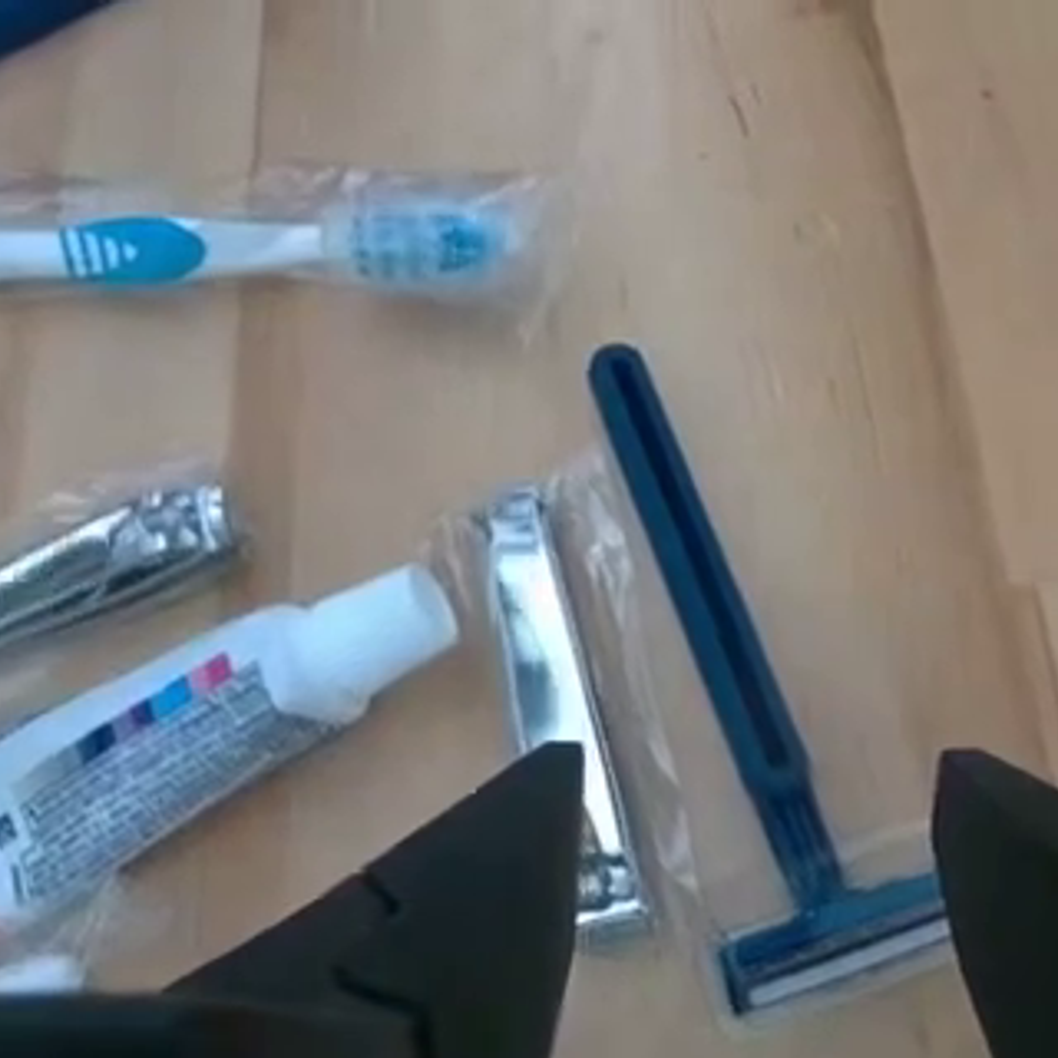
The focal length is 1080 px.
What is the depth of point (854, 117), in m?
0.217
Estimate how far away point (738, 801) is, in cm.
17.0
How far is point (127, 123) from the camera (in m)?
0.245
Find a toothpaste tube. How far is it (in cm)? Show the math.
Location: (38, 805)
Endpoints: (141, 668), (206, 809)
Apparent size = √((206 − 141)² + (809 − 668)²) = 155 px
Real size ≈ 2.5 cm
Depth = focal length × real size ÷ apparent size = 1080 × 2.5 ÷ 155 = 17.4 cm
